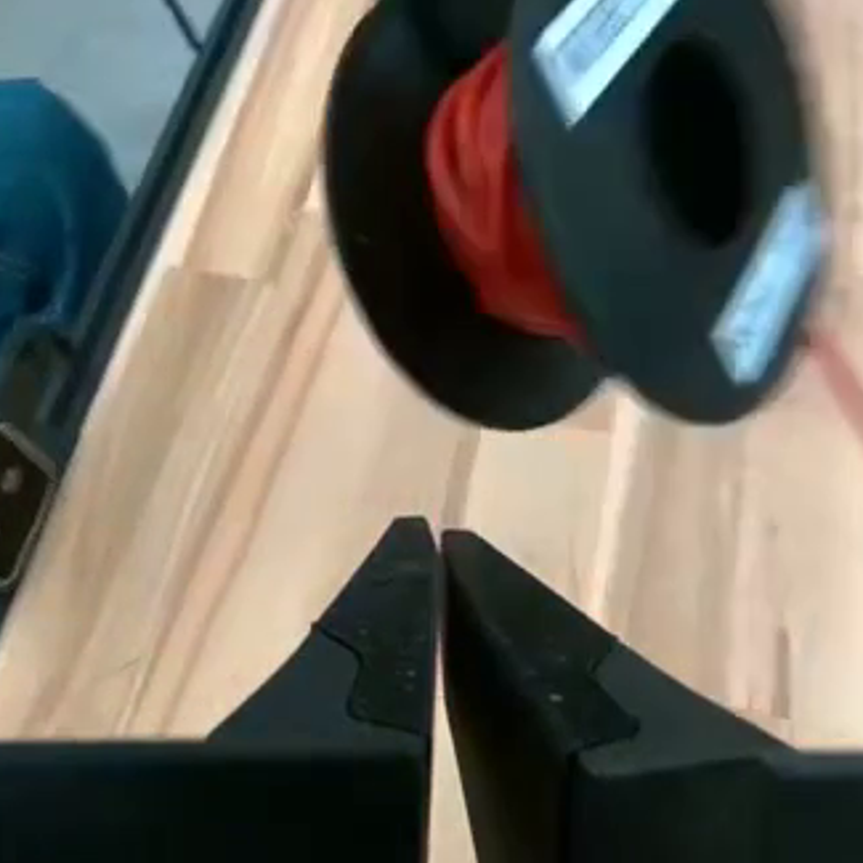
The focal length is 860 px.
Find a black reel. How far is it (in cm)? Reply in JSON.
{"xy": [651, 78], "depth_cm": 8.8}
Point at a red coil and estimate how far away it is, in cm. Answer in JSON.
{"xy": [492, 237], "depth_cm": 9.5}
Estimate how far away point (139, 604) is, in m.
0.28
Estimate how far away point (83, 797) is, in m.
0.04
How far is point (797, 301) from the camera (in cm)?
10.8
